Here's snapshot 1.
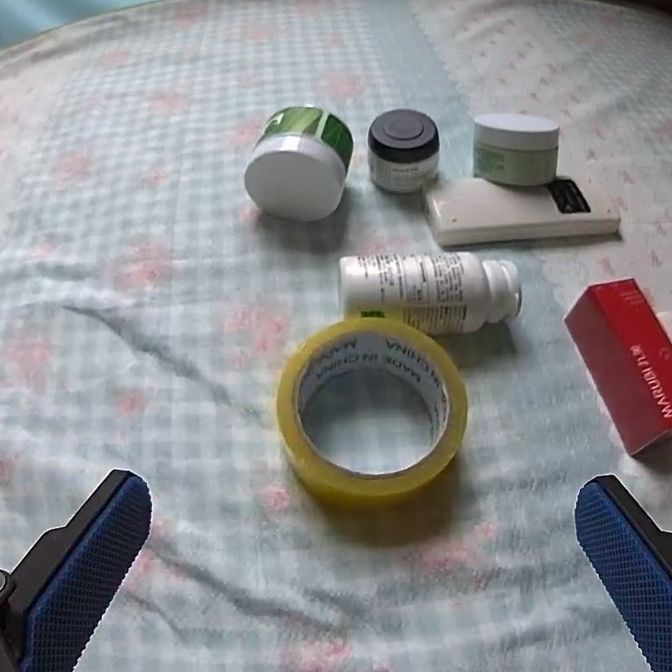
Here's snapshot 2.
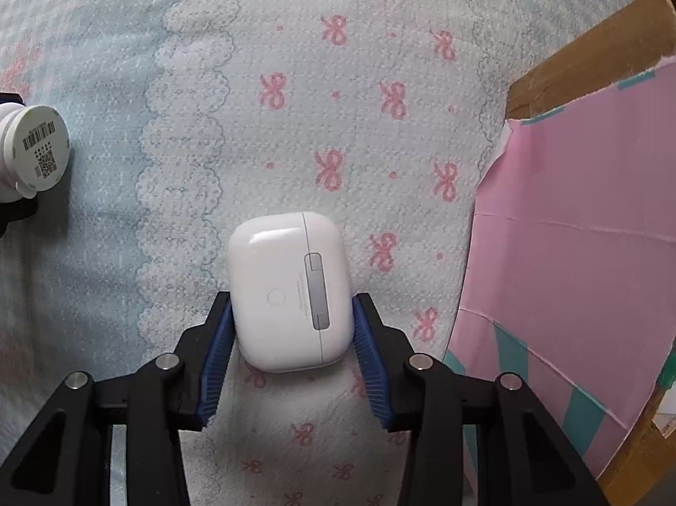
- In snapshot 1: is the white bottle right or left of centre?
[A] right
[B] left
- [A] right
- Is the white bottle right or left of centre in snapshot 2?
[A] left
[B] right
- [A] left
